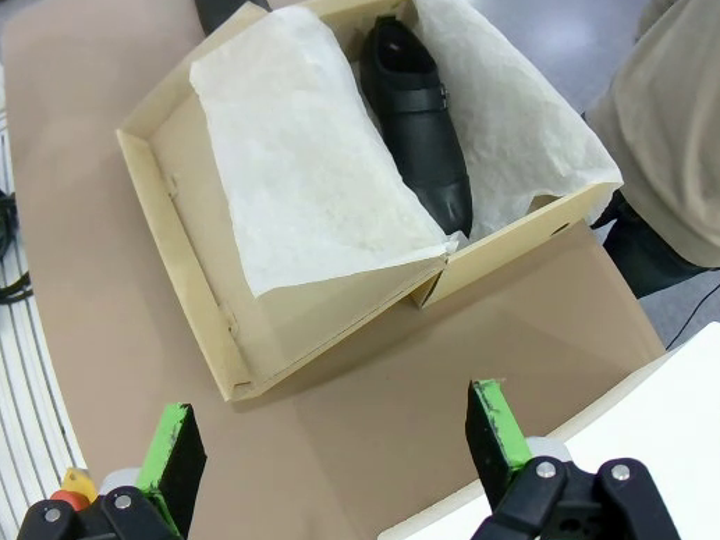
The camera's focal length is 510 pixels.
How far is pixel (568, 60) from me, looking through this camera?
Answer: Approximately 178.7 cm.
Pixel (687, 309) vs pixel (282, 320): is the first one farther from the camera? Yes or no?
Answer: Yes.
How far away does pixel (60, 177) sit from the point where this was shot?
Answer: Approximately 75.9 cm.
